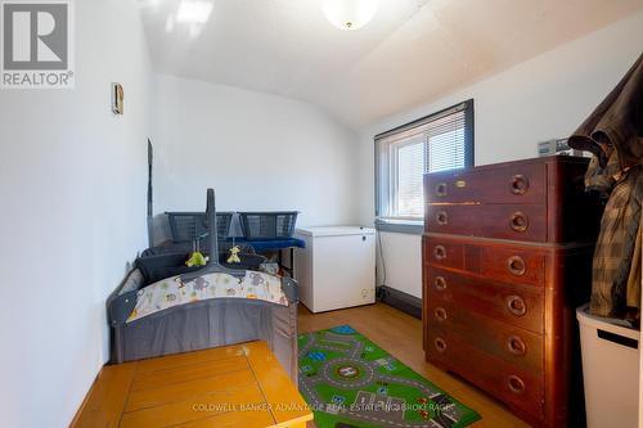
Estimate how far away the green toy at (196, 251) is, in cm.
138.6
